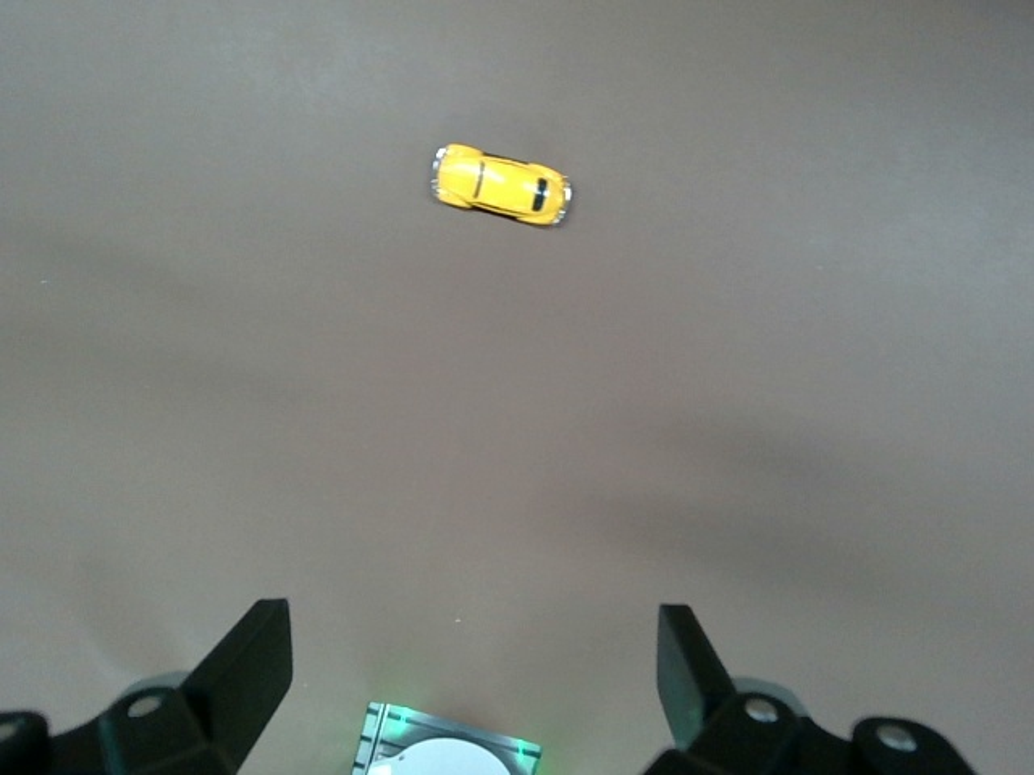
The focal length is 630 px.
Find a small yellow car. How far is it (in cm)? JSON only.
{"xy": [503, 184], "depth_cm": 49.6}
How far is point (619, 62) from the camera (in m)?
0.494
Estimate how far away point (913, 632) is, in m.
0.610
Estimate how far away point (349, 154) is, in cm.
52.7
